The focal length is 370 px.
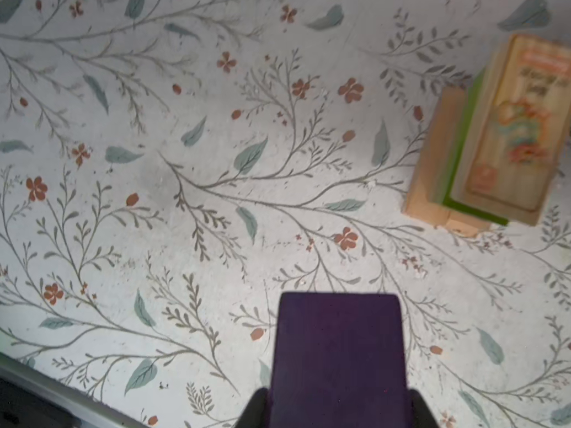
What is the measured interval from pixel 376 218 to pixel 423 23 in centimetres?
12.7

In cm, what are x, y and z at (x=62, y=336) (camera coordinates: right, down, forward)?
(-17.0, 8.8, 32.3)

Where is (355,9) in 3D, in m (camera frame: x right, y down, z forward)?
(0.049, -0.133, 0.246)

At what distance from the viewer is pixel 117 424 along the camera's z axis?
31.1cm

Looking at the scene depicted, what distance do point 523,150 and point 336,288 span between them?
0.163 metres

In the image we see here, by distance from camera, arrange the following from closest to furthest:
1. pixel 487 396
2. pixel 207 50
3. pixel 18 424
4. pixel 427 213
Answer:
pixel 427 213 < pixel 487 396 < pixel 207 50 < pixel 18 424

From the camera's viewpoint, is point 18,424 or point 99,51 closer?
point 99,51

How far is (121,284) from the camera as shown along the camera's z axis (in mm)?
306

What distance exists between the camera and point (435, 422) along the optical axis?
0.079 meters

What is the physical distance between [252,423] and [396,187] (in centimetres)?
19.0

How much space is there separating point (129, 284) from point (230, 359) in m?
0.093

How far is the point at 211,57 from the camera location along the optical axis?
0.277 m

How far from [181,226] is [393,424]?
0.239 metres

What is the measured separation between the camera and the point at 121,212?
0.995ft

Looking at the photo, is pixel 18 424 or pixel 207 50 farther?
pixel 18 424

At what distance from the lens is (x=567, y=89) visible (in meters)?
0.115

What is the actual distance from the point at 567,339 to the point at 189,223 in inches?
10.61

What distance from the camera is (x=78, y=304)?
317 millimetres

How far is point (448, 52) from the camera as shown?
230 millimetres

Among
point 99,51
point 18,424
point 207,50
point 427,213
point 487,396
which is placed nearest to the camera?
point 427,213

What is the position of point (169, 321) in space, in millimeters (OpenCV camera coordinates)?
(-83, 74, 296)

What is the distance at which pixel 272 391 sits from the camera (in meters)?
0.080
